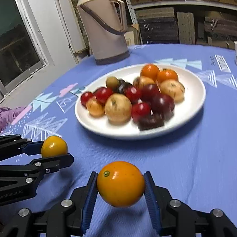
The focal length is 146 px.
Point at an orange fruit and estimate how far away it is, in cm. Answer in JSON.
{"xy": [120, 184], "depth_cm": 9.9}
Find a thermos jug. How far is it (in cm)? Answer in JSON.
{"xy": [104, 24], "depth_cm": 40.9}
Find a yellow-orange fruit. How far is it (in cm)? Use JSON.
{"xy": [54, 146], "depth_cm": 16.6}
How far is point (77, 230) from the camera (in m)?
0.06
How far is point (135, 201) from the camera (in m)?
0.10
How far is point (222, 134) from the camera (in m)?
0.19
